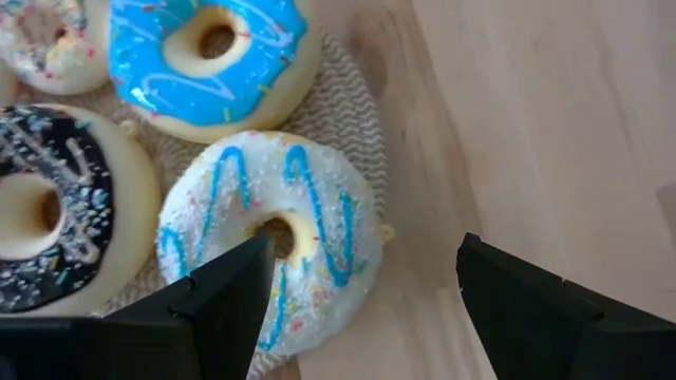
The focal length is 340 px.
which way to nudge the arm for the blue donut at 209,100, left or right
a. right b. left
b
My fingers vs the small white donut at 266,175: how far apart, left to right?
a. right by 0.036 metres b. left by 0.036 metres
b
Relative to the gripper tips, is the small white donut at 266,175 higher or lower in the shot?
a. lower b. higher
b
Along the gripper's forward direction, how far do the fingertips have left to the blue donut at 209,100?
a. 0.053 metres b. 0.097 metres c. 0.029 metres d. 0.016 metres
c
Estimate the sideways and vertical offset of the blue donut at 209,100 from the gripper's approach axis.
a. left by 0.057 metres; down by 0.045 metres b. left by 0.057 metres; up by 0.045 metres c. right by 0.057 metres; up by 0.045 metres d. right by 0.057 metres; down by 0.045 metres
b
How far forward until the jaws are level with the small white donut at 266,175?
0.016 metres
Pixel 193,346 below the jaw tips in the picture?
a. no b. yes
b
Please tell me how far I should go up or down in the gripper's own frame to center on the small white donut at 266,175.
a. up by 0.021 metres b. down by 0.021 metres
a
